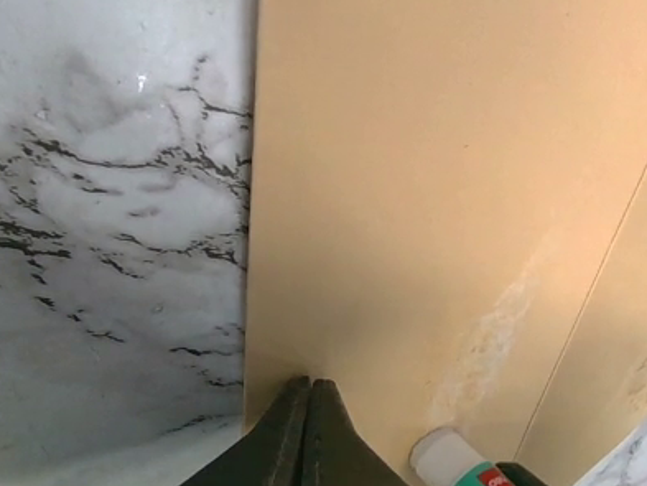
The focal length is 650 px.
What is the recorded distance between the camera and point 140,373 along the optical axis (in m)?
0.124

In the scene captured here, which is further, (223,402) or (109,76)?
(223,402)

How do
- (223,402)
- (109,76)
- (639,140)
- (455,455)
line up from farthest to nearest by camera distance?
(455,455) > (639,140) > (223,402) > (109,76)

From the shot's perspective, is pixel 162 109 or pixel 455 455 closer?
pixel 162 109

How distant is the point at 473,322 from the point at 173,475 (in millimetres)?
85

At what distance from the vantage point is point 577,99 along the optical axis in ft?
0.469

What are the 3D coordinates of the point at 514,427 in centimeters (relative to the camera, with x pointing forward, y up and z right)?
(21.9, -6.4, 6.7)

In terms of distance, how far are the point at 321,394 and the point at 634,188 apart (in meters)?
0.103

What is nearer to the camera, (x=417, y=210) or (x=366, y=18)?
(x=366, y=18)

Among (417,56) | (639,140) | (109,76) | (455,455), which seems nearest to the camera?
(109,76)

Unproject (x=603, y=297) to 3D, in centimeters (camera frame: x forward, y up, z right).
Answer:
(19.3, -1.7, 8.5)

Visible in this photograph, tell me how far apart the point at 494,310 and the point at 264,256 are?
0.251ft

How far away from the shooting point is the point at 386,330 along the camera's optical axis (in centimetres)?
15.2

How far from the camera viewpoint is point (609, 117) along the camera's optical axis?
0.151 metres

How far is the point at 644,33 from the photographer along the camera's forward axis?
14.2 centimetres

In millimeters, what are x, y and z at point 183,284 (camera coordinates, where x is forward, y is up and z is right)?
(118, -8, -25)

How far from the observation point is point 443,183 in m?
0.136

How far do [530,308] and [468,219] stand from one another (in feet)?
0.161

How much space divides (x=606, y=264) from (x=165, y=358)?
5.08 inches

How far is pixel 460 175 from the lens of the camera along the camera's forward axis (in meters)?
0.137

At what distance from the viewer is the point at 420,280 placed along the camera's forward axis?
0.488 ft

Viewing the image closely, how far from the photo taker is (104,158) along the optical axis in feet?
0.325

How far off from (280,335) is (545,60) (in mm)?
78
